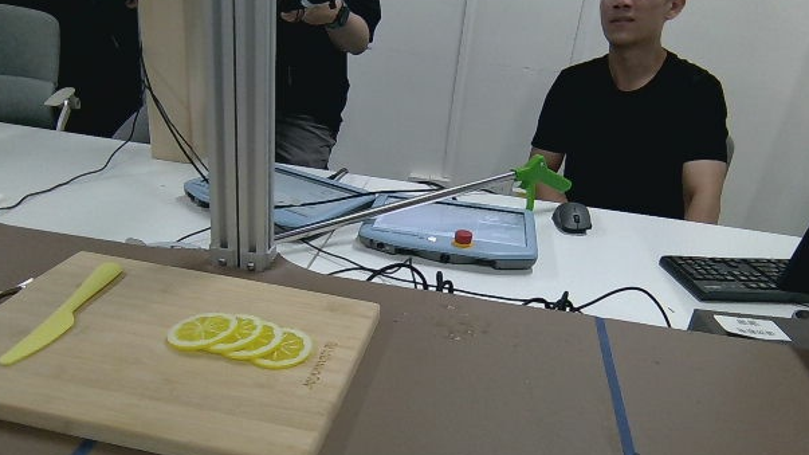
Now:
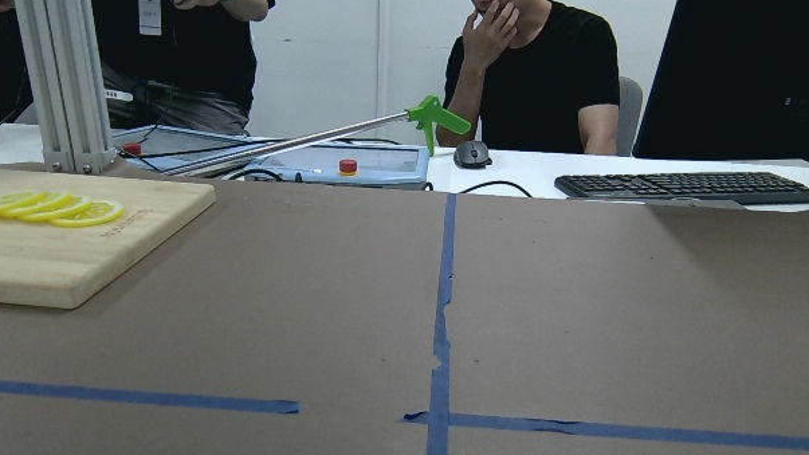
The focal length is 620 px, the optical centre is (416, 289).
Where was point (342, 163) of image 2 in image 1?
[458, 234]
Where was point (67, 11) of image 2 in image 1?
[255, 126]
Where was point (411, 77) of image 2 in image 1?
[487, 94]
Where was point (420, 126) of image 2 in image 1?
[523, 186]
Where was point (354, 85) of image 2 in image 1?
[430, 97]
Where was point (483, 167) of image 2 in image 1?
[584, 232]
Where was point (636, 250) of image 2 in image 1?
[800, 420]
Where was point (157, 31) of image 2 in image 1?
hidden
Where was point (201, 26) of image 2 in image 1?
[302, 50]
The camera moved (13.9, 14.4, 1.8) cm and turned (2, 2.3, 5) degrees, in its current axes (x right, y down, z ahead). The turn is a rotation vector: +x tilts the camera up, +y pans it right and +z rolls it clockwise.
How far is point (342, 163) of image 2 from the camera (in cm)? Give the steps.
Match in image 1: (458, 234)
Lens distortion: small
Without the rotation = (458, 234) rotated by (-2, -2.3, -5) degrees = (429, 253)
Parallax in y = 253 − 163 = 90 px
Pixels from centre = 253 − 289 = -36 px
Depth = (focal length × move down − pixels from centre × move ahead) ÷ parallax = (620 × 14.4 − (-36) × 1.8) ÷ 90 = (8928 − (-64.8)) ÷ 90 = 8992.8 ÷ 90 = 99.9 cm
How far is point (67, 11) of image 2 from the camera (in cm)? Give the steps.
Match in image 1: (255, 126)
Lens distortion: small
Without the rotation = (255, 126) rotated by (-2, -2.3, -5) degrees = (217, 163)
Parallax in y = 163 − 11 = 152 px
Pixels from centre = 163 − 289 = -126 px
Depth = (focal length × move down − pixels from centre × move ahead) ÷ parallax = (620 × 14.4 − (-126) × 1.8) ÷ 152 = (8928 − (-226.8)) ÷ 152 = 9154.8 ÷ 152 = 60.2 cm
